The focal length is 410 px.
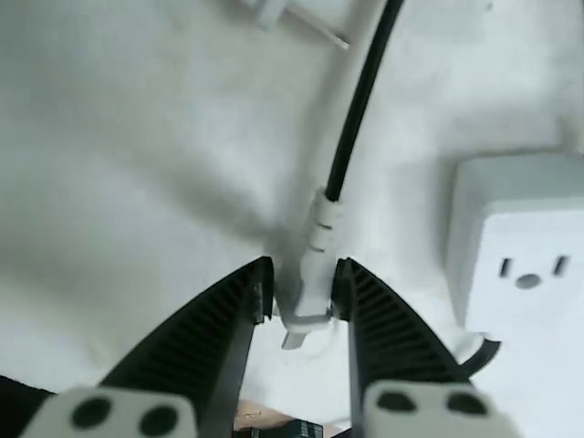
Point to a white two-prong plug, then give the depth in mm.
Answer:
(310, 265), 112 mm

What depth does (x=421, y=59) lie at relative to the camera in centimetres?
8.8

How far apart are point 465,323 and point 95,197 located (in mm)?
111

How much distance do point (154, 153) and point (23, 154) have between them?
37 millimetres

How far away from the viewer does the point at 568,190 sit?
0.090 metres

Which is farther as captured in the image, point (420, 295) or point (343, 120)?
point (420, 295)

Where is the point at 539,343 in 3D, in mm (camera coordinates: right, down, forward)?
(84, 44, 145)

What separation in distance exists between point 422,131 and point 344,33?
2.9 centimetres

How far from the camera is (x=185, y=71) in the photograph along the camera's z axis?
95 millimetres

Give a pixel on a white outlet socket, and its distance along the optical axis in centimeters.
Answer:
(525, 252), 9.7 centimeters

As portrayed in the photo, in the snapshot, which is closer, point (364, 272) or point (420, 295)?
point (364, 272)

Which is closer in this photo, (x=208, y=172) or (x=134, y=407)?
(x=134, y=407)

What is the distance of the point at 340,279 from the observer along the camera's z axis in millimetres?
116

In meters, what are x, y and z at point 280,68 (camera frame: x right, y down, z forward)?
(-0.005, -0.034, 0.093)

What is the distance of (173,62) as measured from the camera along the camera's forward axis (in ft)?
0.307

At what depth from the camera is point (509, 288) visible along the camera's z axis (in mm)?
105

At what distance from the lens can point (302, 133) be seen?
0.102 meters

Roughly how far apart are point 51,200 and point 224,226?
0.051 m

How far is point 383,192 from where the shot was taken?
0.364 ft
